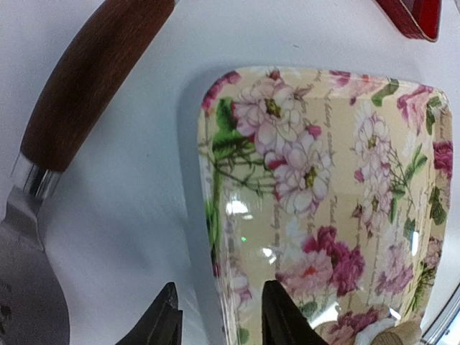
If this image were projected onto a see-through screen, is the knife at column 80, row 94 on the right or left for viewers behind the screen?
Right

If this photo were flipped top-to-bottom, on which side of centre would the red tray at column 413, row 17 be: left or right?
Right

